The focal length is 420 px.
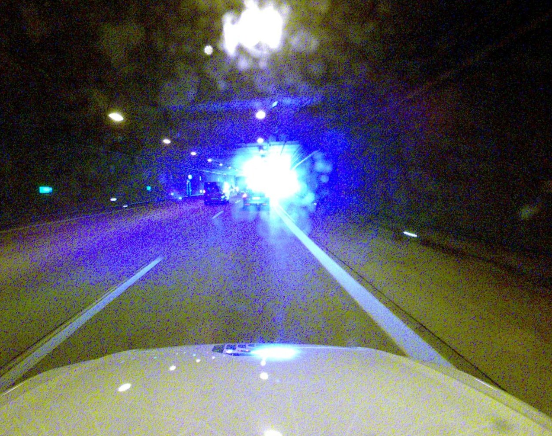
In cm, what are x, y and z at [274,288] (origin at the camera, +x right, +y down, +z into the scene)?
(-5, 101, 634)

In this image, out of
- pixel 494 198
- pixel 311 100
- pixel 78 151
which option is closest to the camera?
pixel 494 198

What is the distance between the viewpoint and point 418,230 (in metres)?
12.7

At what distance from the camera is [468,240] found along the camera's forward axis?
10.3m

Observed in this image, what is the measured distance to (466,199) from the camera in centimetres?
1071

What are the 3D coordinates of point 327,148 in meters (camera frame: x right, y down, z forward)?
(3.55, -4.87, 29.66)

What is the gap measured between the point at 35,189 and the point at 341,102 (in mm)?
15583

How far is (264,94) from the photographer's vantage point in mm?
16618

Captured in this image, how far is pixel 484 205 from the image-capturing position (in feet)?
32.4

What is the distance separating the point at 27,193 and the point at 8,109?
500 cm

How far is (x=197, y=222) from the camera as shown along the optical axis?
17619 millimetres

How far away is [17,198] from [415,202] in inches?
669

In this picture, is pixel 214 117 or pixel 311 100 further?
pixel 214 117

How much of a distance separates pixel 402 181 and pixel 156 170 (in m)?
33.9

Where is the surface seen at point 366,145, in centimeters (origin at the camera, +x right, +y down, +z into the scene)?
(401, -325, 1914)

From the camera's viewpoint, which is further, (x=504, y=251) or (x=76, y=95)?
(x=76, y=95)

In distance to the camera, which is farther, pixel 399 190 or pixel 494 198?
pixel 399 190

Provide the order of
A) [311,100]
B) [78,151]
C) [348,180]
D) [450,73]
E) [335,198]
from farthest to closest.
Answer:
[335,198], [78,151], [348,180], [311,100], [450,73]

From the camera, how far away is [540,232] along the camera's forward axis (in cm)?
811

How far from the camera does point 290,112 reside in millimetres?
25021

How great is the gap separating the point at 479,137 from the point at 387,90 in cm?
454

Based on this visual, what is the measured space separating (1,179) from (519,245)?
18.8m

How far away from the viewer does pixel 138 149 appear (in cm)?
3470
